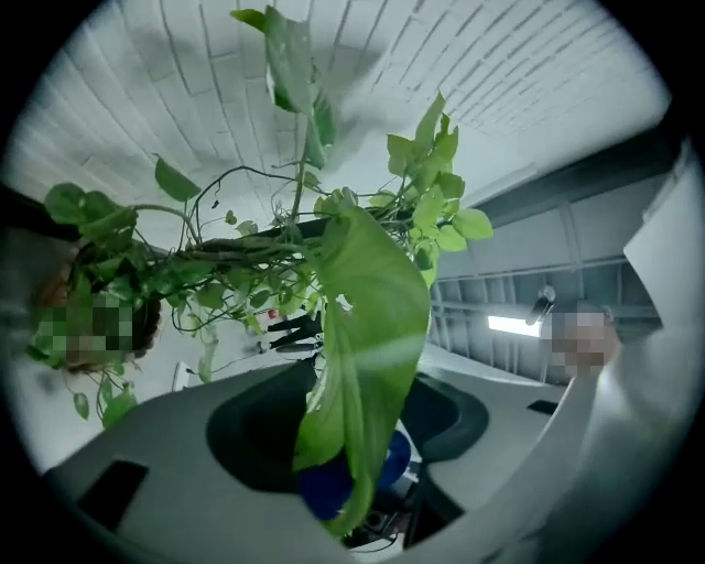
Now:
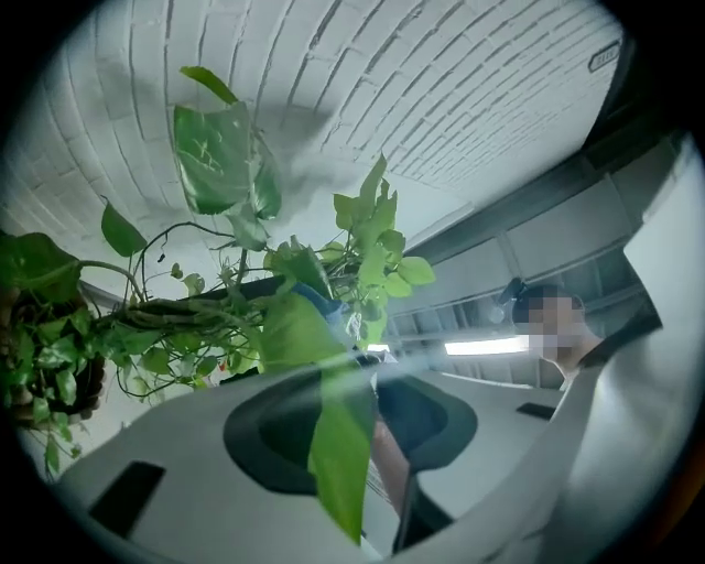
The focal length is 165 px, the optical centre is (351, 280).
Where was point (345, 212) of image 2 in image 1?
[399, 154]
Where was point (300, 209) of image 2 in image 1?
[350, 155]
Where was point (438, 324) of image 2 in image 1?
[485, 295]
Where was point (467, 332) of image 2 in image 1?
[513, 307]
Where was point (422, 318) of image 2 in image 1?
[468, 287]
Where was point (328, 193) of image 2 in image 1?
[382, 135]
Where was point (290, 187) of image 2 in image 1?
[341, 130]
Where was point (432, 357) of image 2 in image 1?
[472, 328]
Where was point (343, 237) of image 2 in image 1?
[394, 184]
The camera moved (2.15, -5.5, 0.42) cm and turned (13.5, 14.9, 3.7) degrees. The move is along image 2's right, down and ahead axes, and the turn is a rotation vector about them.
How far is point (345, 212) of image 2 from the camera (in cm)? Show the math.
Same point in image 1: (399, 154)
Lens distortion: too large to triangulate
Depth by eye ≈ 56.9 cm
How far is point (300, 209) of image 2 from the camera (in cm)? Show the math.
Same point in image 1: (350, 155)
Lens distortion: too large to triangulate
Depth by eye ≈ 67.0 cm
